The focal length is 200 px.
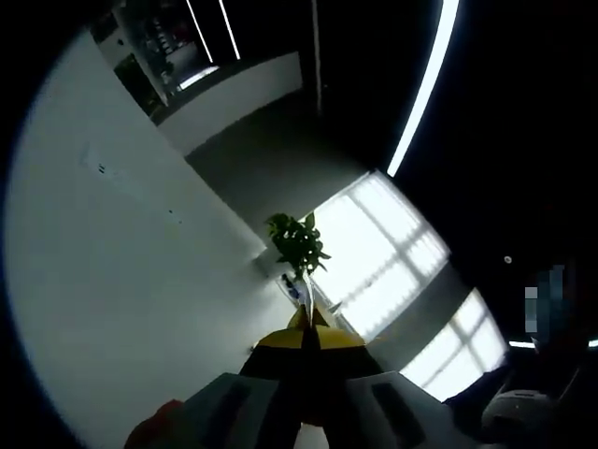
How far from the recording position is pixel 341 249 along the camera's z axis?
246.5cm

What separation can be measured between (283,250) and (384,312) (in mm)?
1893

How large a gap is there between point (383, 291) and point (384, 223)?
901mm

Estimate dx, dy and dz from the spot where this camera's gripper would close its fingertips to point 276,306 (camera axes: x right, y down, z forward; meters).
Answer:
(-0.113, 0.202, 0.551)

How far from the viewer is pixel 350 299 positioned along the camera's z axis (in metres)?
2.285

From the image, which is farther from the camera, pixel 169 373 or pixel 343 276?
pixel 343 276

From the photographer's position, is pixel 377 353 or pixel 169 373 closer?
pixel 169 373

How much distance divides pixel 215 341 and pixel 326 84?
3.008 metres

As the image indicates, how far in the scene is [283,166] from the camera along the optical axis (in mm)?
2687

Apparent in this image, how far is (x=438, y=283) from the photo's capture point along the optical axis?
222.0cm

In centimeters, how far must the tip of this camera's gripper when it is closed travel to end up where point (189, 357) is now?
15.6

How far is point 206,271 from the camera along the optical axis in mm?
359

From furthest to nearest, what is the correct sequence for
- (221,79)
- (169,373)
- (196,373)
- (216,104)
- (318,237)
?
(216,104) > (221,79) > (318,237) > (196,373) > (169,373)

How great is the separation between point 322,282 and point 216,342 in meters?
2.198

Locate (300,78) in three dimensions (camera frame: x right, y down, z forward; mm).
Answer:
(-118, -2342, 2261)

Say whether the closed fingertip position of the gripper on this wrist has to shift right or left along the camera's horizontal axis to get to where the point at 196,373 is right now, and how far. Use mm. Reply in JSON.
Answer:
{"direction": "left", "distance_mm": 116}

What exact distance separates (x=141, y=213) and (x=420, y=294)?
8.999ft

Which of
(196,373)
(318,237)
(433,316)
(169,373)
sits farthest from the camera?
(433,316)

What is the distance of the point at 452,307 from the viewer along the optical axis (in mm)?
2098

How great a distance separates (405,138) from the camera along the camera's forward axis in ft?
5.671

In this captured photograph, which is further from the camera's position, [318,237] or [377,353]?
[377,353]

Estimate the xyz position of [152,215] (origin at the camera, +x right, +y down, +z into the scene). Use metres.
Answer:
(-0.277, -0.036, 0.272)

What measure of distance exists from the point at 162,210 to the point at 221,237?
0.339 metres

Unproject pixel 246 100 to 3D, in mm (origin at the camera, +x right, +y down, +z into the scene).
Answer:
(-834, -1814, 2115)

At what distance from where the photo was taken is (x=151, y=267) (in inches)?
7.82

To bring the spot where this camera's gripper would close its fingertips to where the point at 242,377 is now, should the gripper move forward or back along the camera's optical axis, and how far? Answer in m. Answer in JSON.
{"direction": "back", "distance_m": 0.069}

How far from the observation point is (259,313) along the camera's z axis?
475mm
